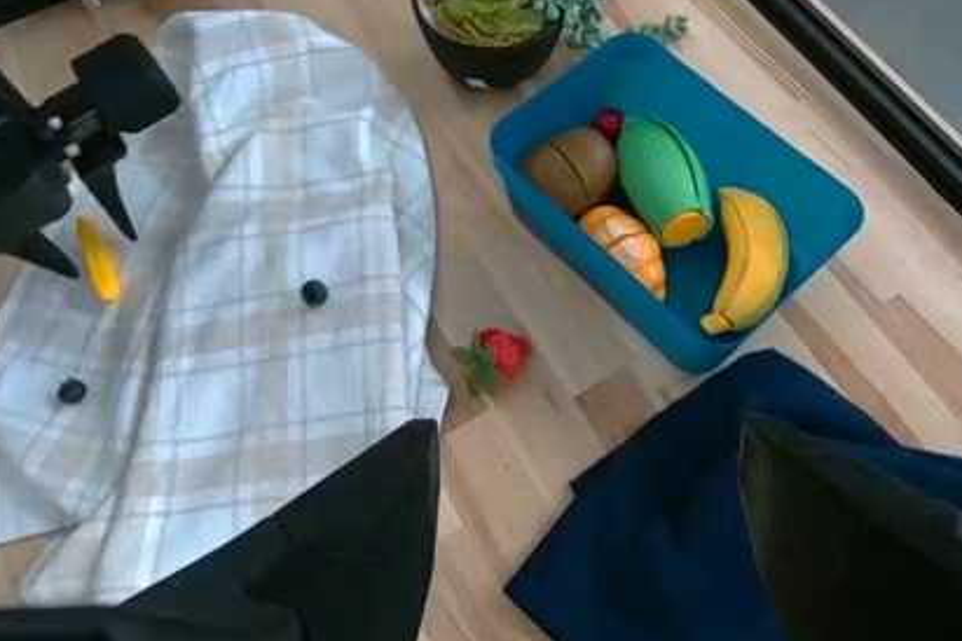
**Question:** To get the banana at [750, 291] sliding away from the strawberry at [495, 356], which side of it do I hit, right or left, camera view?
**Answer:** left

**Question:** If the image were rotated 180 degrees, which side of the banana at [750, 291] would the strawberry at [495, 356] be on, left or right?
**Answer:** right

